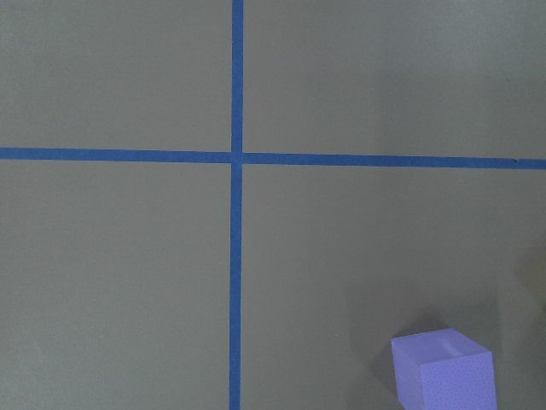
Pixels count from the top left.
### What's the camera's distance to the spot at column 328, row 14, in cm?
36.0 cm.

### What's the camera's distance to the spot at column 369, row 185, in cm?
36.6 cm.

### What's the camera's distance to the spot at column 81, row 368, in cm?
34.6 cm.

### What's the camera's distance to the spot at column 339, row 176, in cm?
36.3 cm.

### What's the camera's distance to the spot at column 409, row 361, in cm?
32.9 cm.

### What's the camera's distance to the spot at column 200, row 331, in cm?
35.5 cm.

